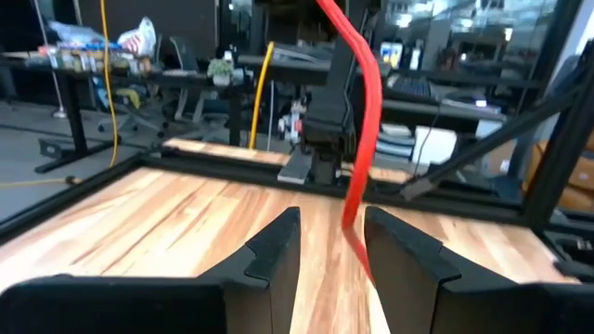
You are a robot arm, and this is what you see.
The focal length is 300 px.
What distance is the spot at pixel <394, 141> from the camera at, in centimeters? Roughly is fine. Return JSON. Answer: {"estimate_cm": 303}
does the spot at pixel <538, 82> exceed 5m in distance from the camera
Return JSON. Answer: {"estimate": false}
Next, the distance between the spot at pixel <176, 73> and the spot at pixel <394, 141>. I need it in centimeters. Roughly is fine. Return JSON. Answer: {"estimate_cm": 210}
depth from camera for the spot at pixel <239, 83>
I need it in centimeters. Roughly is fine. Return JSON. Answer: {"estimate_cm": 180}
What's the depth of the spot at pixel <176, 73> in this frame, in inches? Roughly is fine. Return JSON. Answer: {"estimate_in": 75}
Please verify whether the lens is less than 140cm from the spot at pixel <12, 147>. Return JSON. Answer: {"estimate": false}
